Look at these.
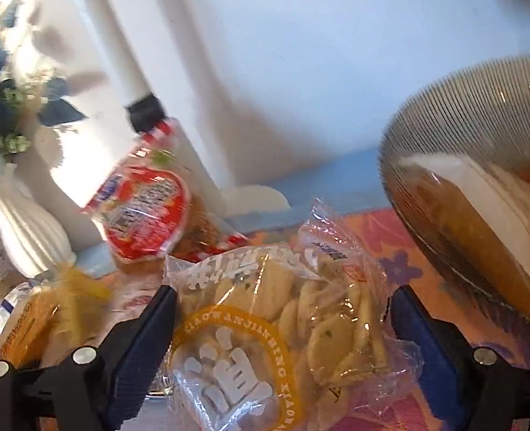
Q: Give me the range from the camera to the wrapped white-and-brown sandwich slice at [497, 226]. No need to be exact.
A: Depth: 10 cm.
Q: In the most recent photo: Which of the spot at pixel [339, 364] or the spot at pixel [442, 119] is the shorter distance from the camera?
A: Should be the spot at pixel [339, 364].
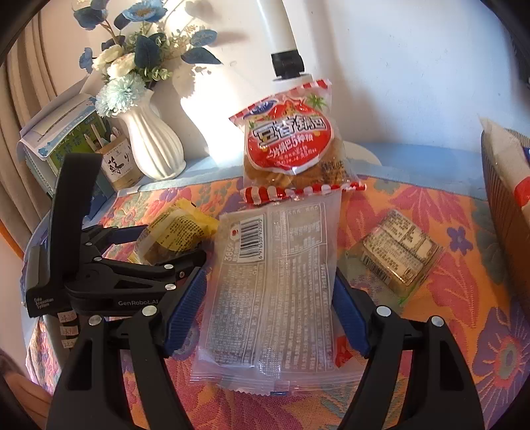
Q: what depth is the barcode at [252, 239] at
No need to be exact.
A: Around 14 cm.
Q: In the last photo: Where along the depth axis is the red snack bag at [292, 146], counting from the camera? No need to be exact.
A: That's 15 cm.
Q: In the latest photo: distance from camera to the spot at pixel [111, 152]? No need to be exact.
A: Its depth is about 34 cm.
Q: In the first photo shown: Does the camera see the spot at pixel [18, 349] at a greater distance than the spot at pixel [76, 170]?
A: No.
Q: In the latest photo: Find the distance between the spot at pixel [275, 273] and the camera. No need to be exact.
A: The camera is 12 cm from the spot at pixel [275, 273].
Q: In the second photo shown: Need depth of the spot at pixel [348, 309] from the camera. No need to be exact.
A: That's 8 cm.
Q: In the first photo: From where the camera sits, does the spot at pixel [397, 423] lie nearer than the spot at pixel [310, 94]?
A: Yes.
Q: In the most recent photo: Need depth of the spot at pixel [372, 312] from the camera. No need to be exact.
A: It's 7 cm away.
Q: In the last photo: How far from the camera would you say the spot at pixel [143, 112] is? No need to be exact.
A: Close to 27 cm.
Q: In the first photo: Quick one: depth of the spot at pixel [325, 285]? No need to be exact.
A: The depth is 10 cm.
